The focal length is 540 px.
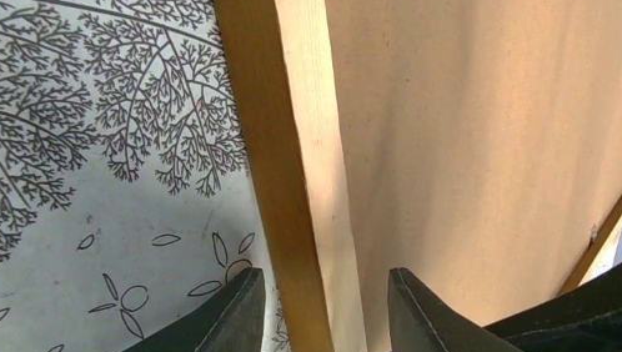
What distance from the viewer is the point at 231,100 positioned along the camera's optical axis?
0.435 ft

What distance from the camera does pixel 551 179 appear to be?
327 millimetres

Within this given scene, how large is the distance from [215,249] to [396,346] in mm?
52

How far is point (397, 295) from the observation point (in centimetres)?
12.1

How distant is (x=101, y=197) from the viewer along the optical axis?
0.369 ft

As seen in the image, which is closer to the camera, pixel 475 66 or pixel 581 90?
pixel 475 66

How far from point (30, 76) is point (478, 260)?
22.4cm

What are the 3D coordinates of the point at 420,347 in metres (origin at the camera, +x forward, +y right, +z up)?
(0.090, 0.019, -0.030)

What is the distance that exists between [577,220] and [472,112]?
234 millimetres

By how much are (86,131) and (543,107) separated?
0.812ft

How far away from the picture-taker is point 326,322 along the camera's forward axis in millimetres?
152

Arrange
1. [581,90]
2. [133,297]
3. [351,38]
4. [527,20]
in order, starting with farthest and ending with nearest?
[581,90] > [527,20] > [351,38] > [133,297]

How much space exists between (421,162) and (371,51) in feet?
0.181

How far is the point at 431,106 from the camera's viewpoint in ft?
0.640

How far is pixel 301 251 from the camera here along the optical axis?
0.143 meters

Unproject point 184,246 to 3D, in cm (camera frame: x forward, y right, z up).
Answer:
(13.1, -3.1, -1.7)

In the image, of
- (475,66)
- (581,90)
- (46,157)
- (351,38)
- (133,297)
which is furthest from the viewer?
(581,90)

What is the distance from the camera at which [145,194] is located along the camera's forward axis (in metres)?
0.120

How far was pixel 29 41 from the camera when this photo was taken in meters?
0.096

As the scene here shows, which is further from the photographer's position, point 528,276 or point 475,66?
point 528,276

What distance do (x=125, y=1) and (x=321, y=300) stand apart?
3.49 inches

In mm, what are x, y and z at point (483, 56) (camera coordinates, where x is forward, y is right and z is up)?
(218, 71, 48)

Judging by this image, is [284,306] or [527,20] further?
[527,20]
